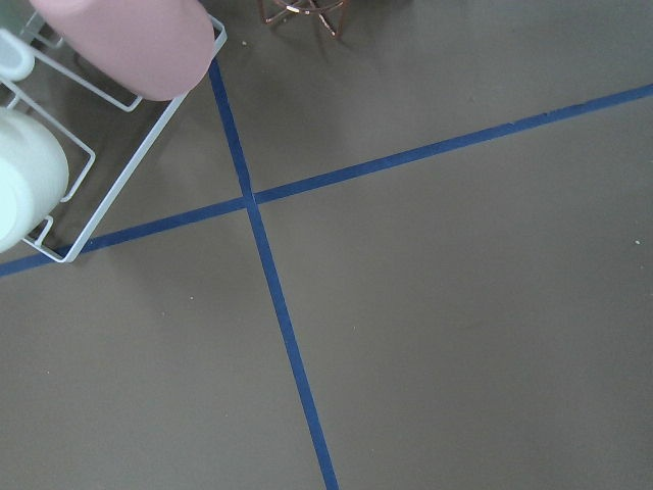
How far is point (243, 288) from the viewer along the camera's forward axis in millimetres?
382

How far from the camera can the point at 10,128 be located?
0.245m

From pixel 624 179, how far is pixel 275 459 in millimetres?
377

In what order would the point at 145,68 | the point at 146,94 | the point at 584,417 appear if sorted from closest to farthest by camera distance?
the point at 145,68
the point at 146,94
the point at 584,417

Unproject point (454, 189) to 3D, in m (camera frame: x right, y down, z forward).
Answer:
(0.106, -0.049, 0.396)

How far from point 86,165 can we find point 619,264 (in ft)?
1.464

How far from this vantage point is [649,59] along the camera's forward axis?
41.2 centimetres

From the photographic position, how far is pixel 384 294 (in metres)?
0.390

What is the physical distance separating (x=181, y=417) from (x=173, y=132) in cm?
22.7

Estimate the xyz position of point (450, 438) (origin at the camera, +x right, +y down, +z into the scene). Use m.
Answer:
(0.102, 0.157, 0.391)

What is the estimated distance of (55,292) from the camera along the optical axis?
1.218 feet

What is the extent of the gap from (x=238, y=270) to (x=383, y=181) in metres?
0.139

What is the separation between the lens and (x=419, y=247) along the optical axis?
1.290 ft

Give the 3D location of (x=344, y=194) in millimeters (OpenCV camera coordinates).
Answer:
(14, -44, 389)

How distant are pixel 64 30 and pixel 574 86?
385 mm

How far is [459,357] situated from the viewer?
0.393m

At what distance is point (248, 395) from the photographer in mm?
380

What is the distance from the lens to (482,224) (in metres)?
0.397

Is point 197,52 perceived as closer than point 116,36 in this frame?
No

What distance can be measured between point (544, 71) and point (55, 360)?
18.29 inches

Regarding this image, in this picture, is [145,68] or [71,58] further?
[71,58]

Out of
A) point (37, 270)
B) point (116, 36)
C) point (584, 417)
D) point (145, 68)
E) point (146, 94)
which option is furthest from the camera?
point (584, 417)

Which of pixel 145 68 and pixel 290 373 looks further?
pixel 290 373
